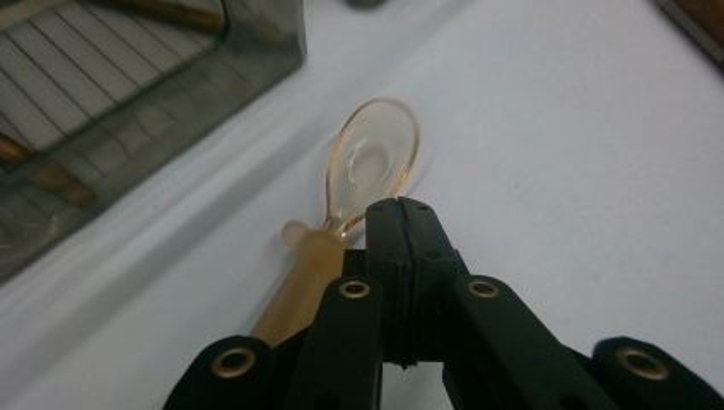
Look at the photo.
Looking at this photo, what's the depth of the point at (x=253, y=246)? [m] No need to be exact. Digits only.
0.12

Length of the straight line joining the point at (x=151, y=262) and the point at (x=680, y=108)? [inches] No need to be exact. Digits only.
8

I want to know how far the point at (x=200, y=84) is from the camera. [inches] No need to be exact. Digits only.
5

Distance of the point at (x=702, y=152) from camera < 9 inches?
yes

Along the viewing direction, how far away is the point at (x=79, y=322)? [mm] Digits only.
109

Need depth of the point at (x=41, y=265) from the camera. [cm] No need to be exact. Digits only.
12

